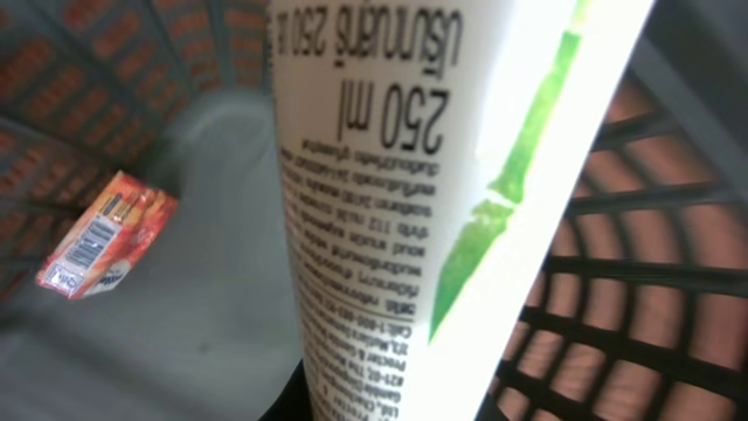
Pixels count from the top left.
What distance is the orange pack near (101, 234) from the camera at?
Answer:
8.5 in
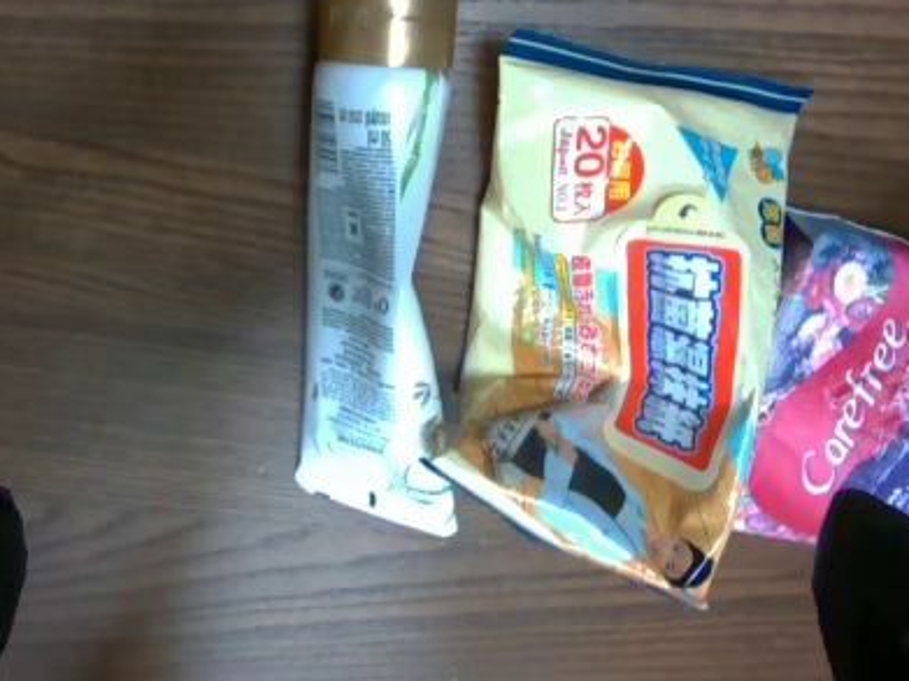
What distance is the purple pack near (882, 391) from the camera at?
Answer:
11.4 in
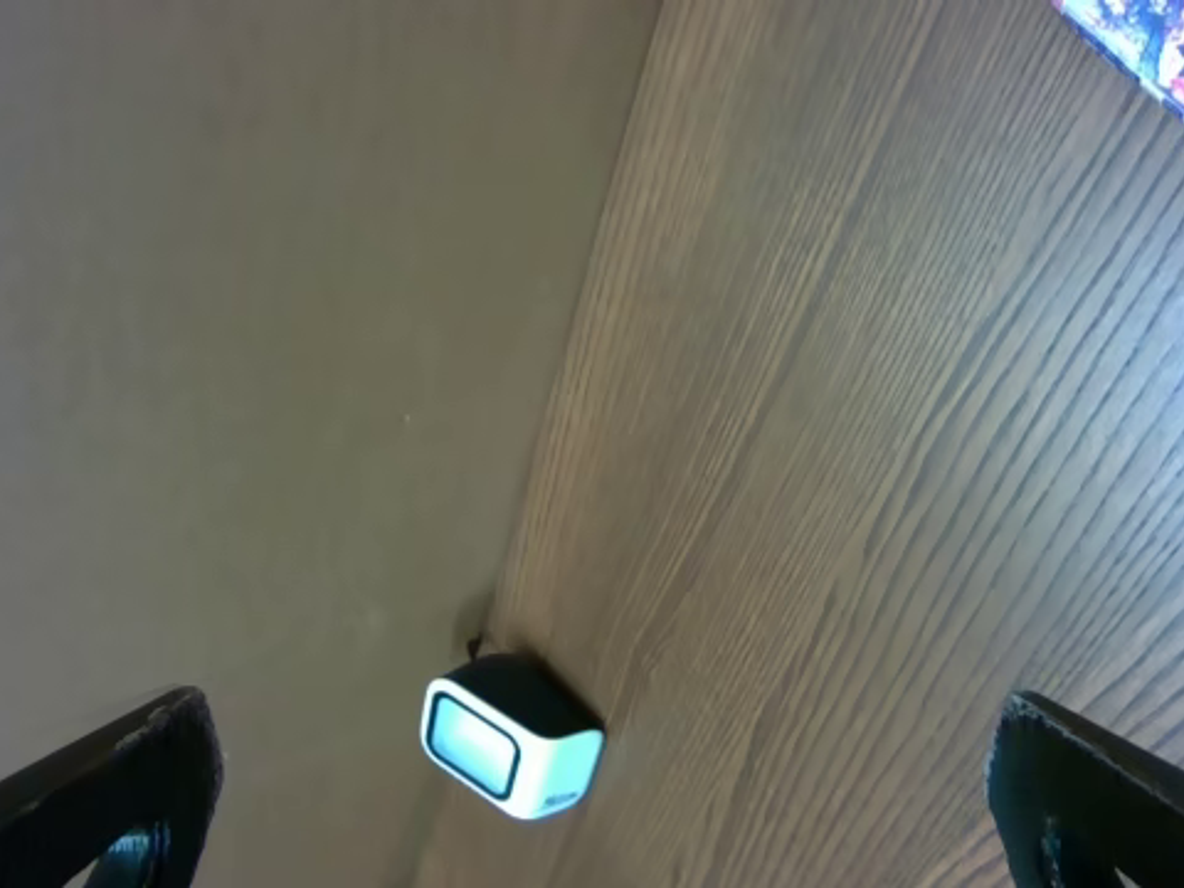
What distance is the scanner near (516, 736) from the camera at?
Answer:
22.9 in
